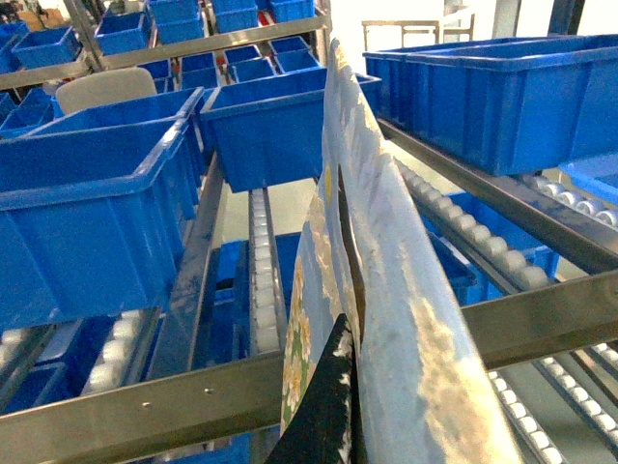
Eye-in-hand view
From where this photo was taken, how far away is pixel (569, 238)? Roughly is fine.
approx. 458 mm

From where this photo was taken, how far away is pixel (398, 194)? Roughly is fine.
approx. 77 mm

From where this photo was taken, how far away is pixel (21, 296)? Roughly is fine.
approx. 431 mm

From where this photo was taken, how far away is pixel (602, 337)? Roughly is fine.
approx. 383 mm

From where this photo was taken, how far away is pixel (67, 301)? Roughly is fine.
approx. 446 mm

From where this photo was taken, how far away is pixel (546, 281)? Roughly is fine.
approx. 440 mm

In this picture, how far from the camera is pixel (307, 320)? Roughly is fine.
approx. 159 mm

